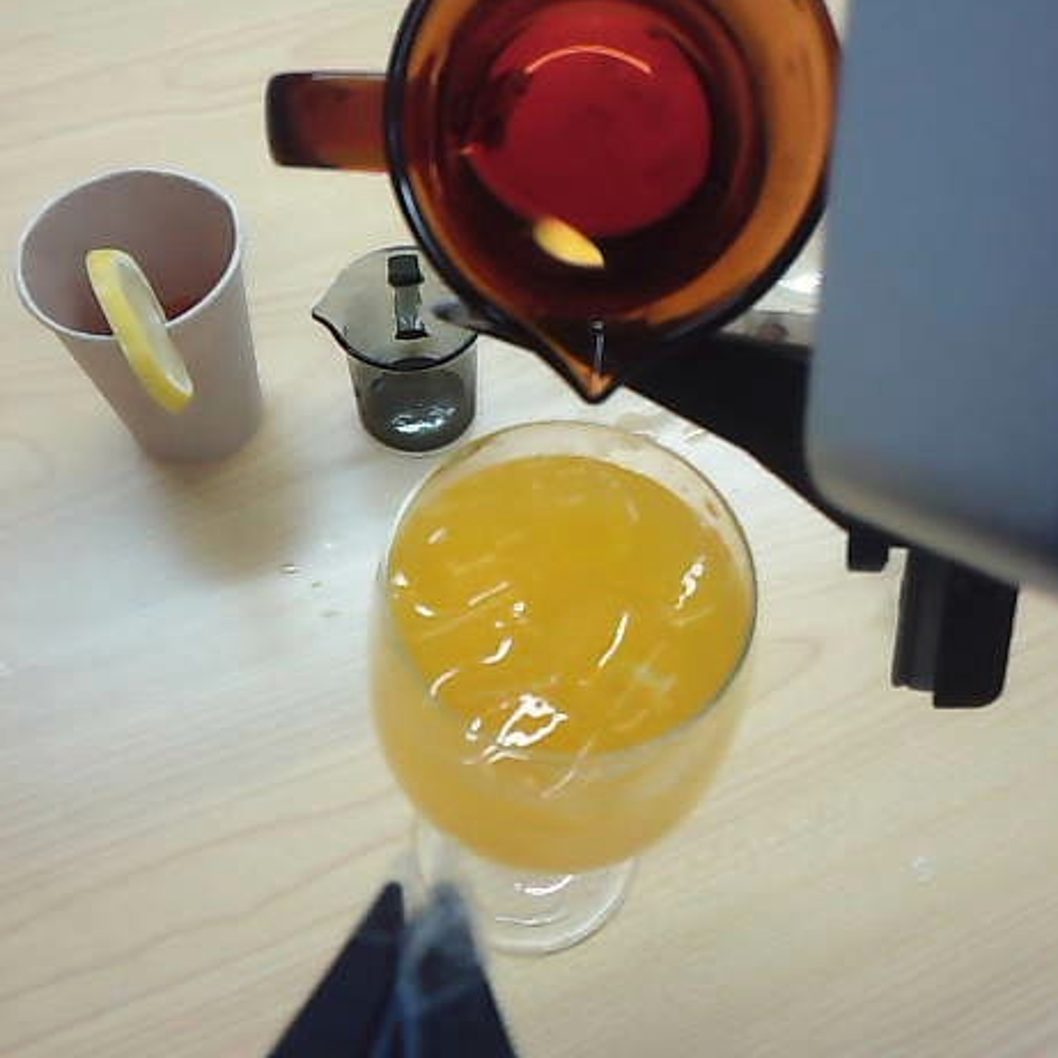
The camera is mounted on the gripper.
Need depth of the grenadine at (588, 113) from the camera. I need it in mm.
approx. 155 mm
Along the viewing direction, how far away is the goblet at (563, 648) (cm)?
approx. 16.8 cm
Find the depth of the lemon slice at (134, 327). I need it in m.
approx. 0.305 m
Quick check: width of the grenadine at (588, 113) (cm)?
approx. 3.4 cm
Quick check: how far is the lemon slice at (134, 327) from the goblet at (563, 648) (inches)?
approx. 7.7 in
